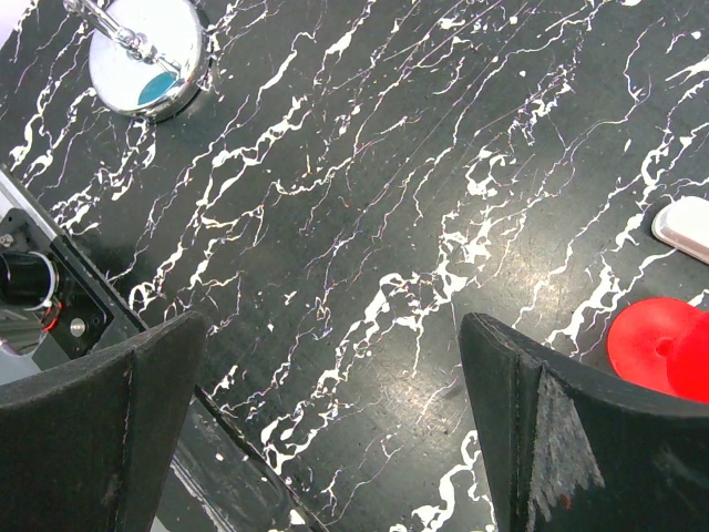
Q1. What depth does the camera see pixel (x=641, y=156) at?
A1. 33.4 cm

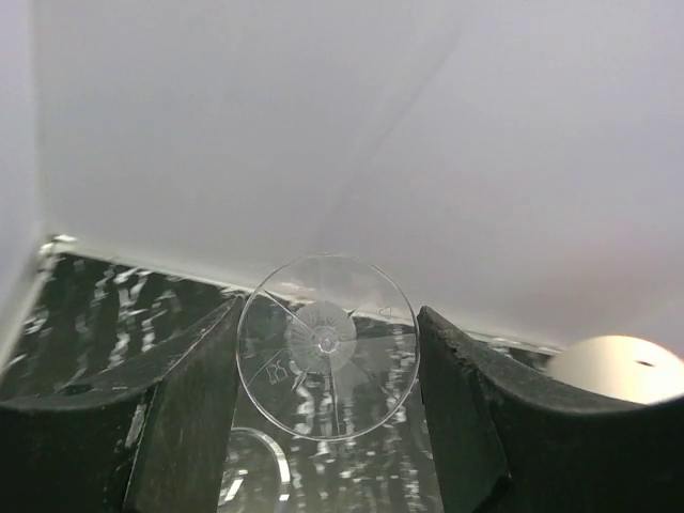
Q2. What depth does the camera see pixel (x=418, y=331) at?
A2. 14.0 cm

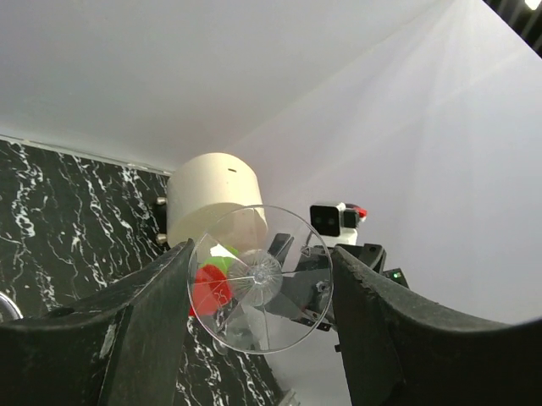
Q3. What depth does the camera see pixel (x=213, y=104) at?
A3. 86.7 cm

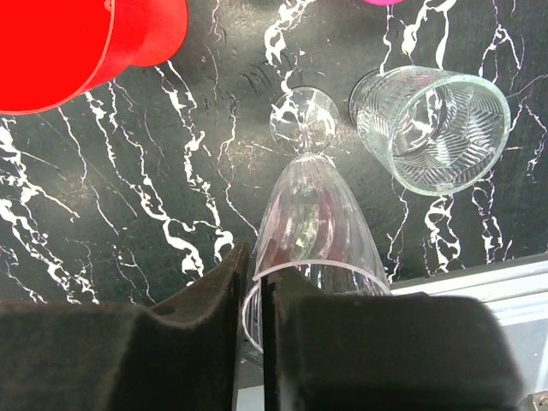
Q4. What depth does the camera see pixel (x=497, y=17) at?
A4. 25.7 cm

